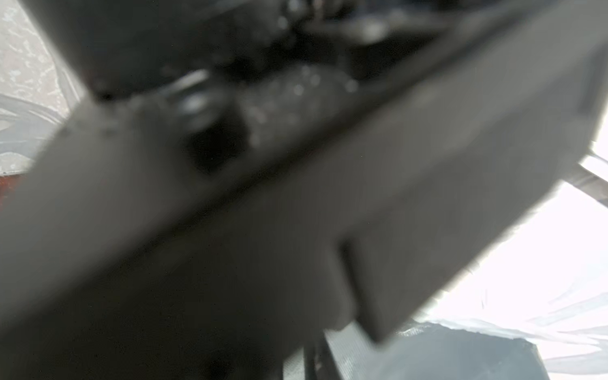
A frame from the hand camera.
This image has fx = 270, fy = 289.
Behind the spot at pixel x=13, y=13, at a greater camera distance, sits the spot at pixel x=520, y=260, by 11.2 cm.
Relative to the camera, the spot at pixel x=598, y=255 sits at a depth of 40.0 cm.
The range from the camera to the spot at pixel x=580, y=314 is 42.0 cm.
